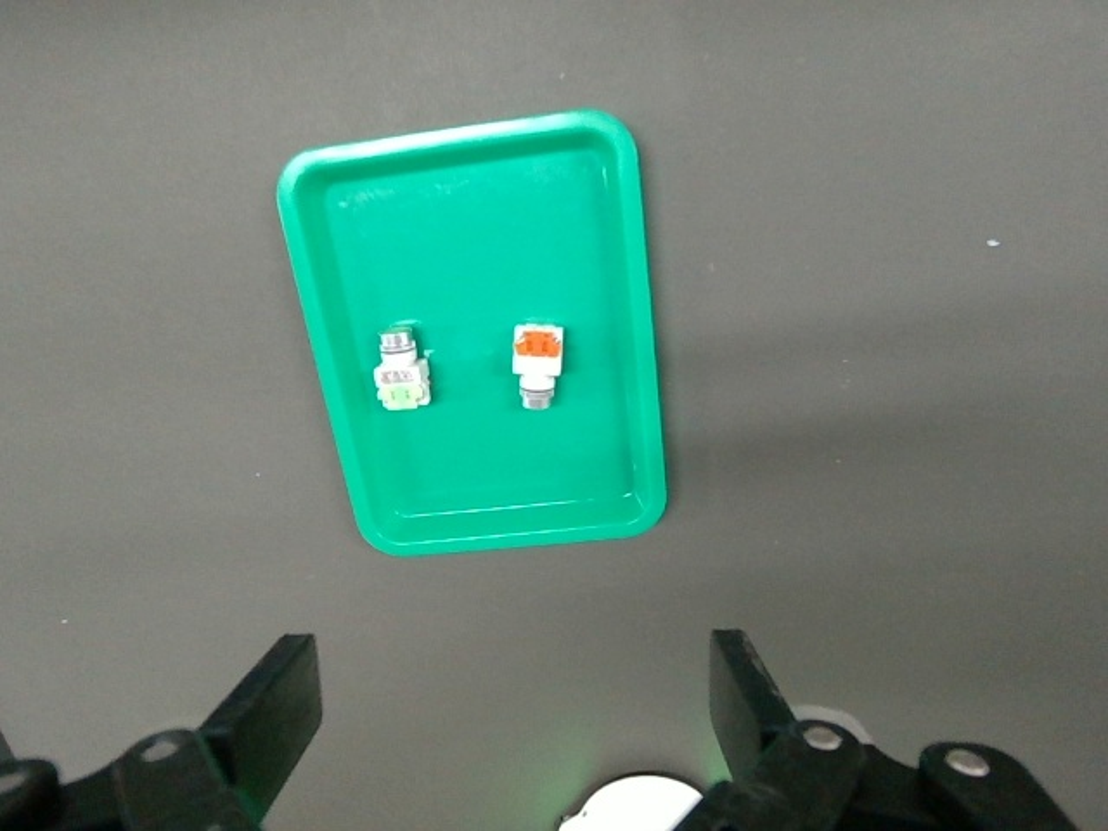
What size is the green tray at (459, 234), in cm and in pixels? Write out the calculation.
Physical size ≈ 33.2 cm
Opposite edges: (451, 130), (503, 546)
Size in the image = √((503 - 451)² + (546 - 130)²) = 419 px
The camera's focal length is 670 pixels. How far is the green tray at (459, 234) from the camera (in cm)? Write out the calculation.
Distance from the camera = focal length · physical size / size in the image = 670 · 33.2 / 419 = 53.1 cm
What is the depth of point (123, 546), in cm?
62.6
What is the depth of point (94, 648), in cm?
66.8
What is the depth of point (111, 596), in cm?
64.6
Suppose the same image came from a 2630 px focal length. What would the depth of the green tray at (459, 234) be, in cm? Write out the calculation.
Distance from the camera = focal length · physical size / size in the image = 2630 · 33.2 / 419 = 208.4 cm
